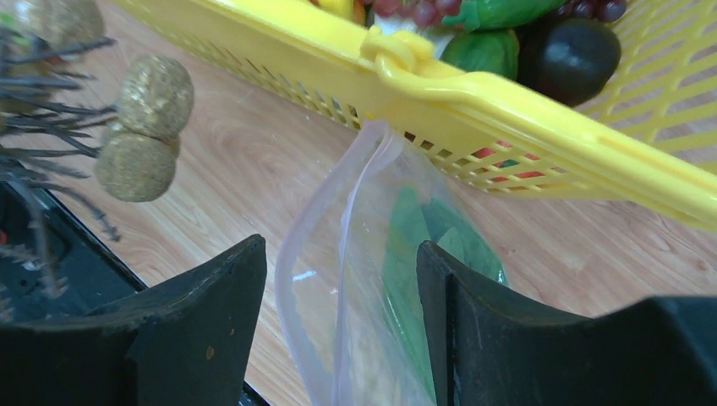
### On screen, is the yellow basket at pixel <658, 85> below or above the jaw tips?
above

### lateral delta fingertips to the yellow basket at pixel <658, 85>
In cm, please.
right: 17.8 centimetres

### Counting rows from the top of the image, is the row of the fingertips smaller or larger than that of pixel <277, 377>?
smaller

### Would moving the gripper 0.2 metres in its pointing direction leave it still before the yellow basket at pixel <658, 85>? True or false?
false

